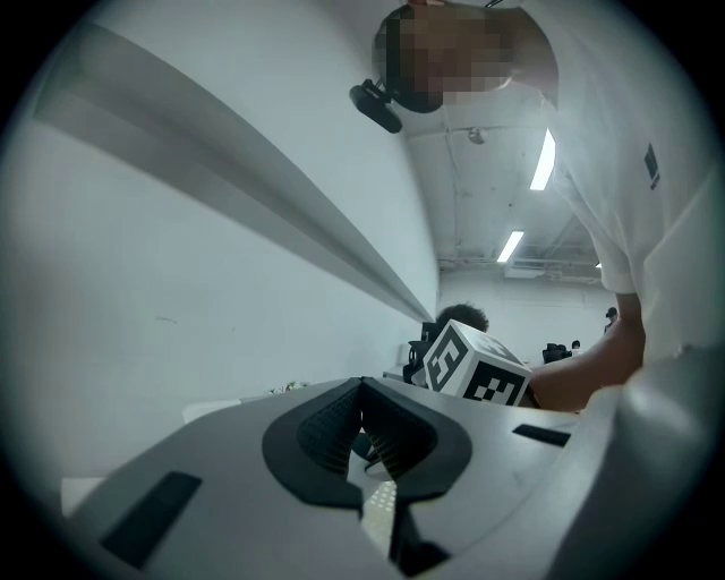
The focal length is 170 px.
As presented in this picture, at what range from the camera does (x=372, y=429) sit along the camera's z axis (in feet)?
0.285

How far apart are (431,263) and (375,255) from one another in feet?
7.709

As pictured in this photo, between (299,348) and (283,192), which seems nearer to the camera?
(283,192)

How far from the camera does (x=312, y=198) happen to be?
0.524 m

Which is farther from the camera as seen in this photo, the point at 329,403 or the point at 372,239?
the point at 372,239

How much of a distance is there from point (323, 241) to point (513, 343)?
505.0cm

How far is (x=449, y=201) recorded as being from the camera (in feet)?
8.137

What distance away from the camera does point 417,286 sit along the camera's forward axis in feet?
5.921

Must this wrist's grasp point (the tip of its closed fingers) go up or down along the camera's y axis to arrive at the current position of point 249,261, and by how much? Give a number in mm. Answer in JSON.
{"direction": "up", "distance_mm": 139}

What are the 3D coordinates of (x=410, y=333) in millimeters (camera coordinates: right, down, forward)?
(638, 599, 2224)

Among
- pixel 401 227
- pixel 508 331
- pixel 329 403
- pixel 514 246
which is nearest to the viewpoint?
pixel 329 403

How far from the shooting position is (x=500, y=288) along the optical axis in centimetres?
397.4

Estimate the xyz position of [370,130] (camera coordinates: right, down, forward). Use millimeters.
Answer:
(46, -945, 801)

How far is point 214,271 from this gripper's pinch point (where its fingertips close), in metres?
0.492

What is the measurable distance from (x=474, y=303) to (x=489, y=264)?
1163 mm

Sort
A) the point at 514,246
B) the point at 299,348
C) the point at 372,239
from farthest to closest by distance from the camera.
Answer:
the point at 514,246 > the point at 372,239 > the point at 299,348

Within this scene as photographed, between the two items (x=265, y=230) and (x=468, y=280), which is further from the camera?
(x=468, y=280)

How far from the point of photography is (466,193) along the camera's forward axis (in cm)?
226.9

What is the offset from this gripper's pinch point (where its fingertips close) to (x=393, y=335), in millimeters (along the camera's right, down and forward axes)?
(285, 397, 1495)

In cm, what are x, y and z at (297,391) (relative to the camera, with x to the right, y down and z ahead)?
(-3.6, 5.6, 8.2)

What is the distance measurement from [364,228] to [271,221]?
386 mm

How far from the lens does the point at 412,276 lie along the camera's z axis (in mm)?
1594

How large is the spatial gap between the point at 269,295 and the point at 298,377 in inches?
13.91

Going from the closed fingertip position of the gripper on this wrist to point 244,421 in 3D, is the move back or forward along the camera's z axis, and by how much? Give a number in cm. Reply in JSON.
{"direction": "back", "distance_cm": 6.0}

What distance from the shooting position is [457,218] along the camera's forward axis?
283.1cm

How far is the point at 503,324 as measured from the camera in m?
3.676

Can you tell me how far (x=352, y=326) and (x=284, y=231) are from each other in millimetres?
627
